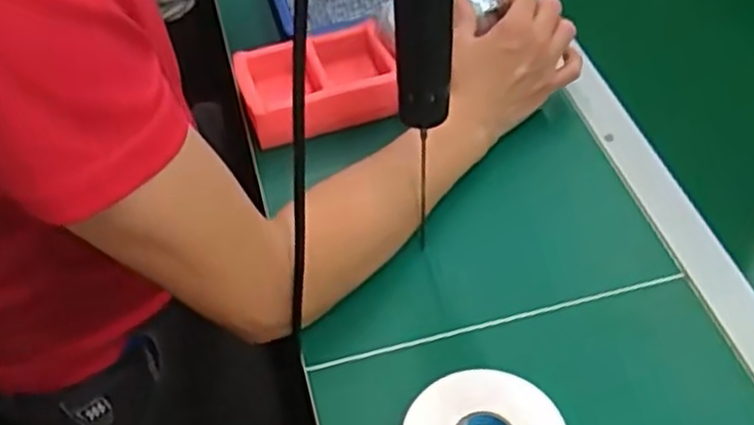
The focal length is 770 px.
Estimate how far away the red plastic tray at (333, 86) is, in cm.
71.9
